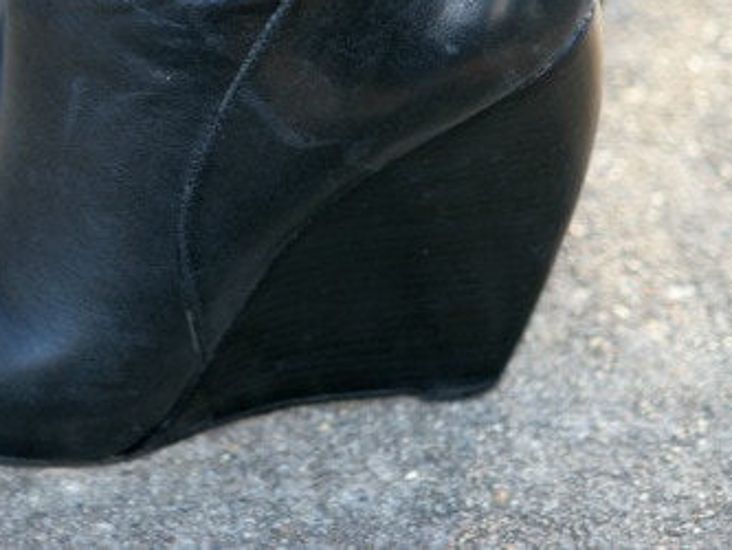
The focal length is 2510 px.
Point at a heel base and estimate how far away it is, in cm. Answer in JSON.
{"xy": [414, 267], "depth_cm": 67.0}
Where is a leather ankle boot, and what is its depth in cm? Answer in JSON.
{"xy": [234, 168], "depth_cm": 63.8}
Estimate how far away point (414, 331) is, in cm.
68.5
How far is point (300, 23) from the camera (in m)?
0.621
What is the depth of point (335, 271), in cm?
66.6
